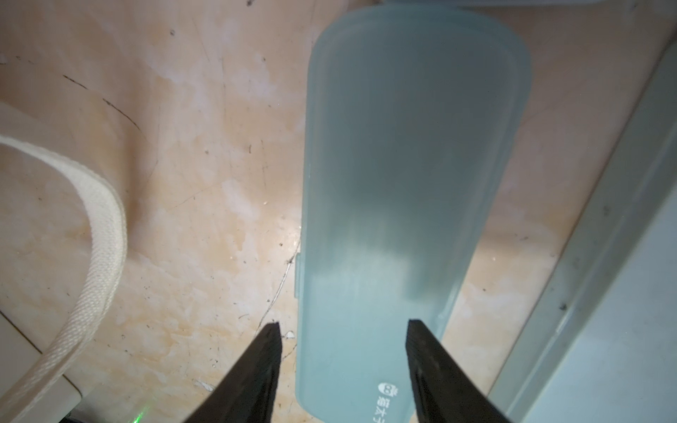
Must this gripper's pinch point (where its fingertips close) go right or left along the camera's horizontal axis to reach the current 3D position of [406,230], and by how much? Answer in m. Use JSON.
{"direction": "right", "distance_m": 0.029}

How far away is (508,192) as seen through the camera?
9.8cm

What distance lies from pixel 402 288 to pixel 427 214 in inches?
1.54

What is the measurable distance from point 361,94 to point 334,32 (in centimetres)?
2.3

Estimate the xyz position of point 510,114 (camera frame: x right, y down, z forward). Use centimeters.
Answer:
(6.3, -3.2, 8.7)

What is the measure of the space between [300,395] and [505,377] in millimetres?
134

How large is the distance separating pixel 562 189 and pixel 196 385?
0.283 m

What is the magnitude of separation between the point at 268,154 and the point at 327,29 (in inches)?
2.15

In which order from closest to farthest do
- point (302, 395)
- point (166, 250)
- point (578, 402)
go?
1. point (578, 402)
2. point (166, 250)
3. point (302, 395)

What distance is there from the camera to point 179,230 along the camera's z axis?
0.471 ft

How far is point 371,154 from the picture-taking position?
0.100 meters

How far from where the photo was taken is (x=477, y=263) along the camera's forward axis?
0.364ft

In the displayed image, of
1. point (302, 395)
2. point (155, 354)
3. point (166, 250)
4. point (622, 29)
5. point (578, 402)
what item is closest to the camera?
point (622, 29)

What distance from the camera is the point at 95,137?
0.433ft

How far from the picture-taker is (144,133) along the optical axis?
124 mm

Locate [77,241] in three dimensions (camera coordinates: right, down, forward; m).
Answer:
(-0.188, 0.022, 0.169)

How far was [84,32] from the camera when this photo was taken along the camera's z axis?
0.111 meters

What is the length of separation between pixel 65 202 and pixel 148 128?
0.095 meters

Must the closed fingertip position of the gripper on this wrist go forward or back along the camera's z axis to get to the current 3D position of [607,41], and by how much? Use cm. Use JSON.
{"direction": "back", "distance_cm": 2.0}

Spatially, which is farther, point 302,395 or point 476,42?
point 302,395

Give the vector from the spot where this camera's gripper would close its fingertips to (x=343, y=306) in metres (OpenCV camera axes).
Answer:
(0.001, 0.001, 0.037)

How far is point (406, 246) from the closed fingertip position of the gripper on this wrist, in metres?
0.048

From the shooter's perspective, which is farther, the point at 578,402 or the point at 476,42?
the point at 578,402

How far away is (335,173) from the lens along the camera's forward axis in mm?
107

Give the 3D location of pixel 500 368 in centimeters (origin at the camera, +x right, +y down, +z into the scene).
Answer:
(8.8, 8.3, 13.1)

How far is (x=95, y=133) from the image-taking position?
0.131 meters

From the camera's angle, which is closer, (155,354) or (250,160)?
(250,160)
